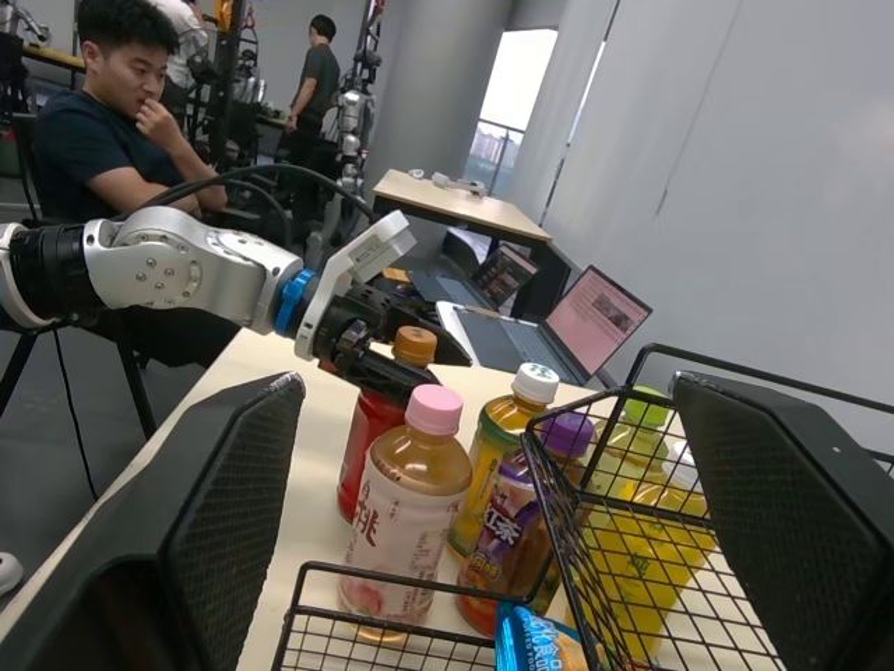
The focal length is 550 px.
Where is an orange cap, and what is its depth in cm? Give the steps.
Pixel: (414, 343)
Opposite edges: (395, 339), (435, 352)
Size in pixels = √((435 - 395)² + (352 - 339)²) = 42 px
True size ≈ 2.9 cm
Distance = focal length · true size / size in pixels = 550 · 2.9 / 42 = 38.0 cm
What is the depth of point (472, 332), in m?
1.252
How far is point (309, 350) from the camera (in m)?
0.359
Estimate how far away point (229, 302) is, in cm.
35.7
